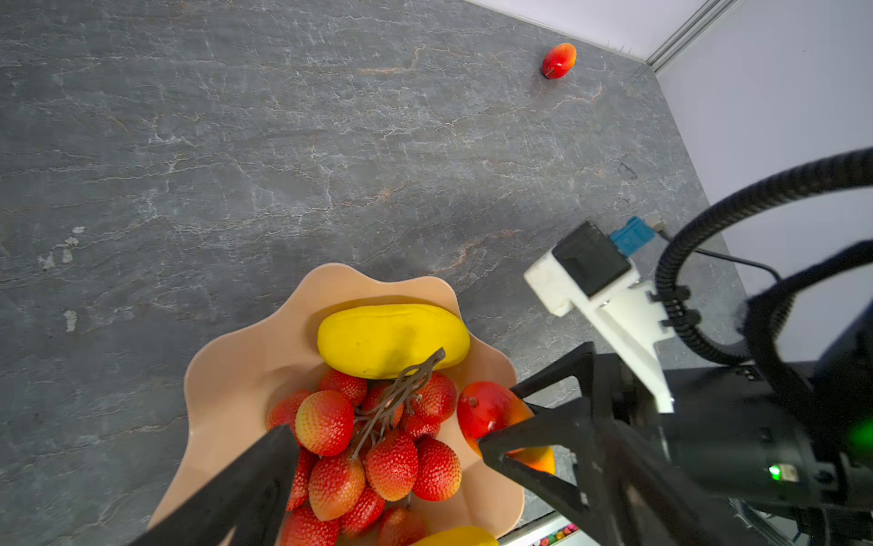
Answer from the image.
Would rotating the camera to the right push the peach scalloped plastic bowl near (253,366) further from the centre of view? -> yes
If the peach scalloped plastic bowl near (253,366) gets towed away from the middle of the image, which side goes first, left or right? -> left
